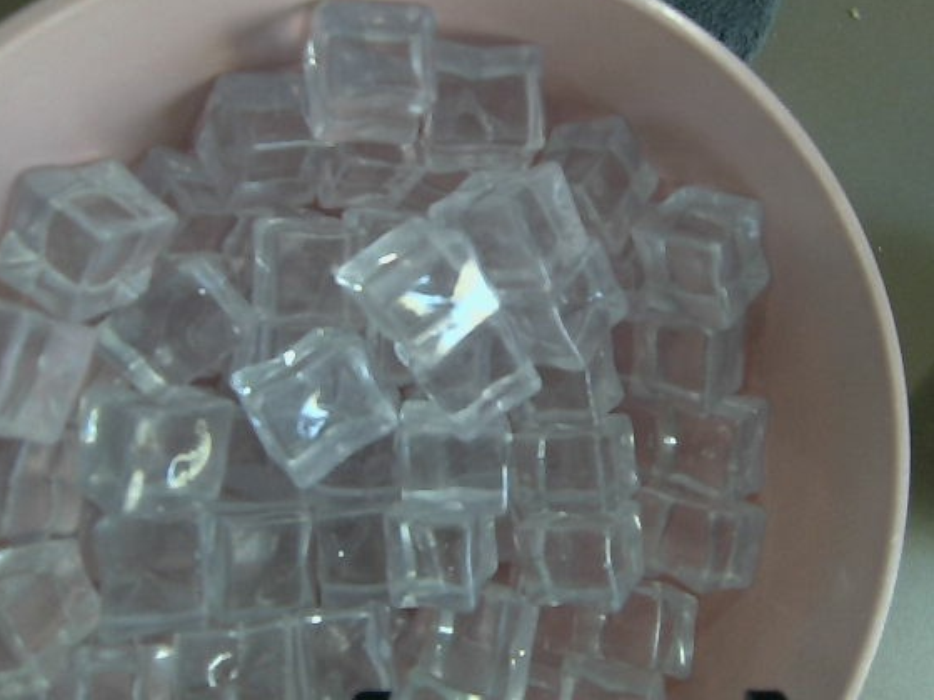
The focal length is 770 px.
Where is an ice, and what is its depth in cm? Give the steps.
Pixel: (25, 359)
Edges: (21, 439), (30, 311)
Size in pixels = √((30 - 21)² + (439 - 311)²) = 128 px
Physical size ≈ 2.3 cm
Distance from the camera = focal length · physical size / size in pixels = 770 · 2.3 / 128 = 13.8 cm
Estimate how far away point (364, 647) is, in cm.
17.1
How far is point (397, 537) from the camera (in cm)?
17.1
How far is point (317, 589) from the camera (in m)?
0.170
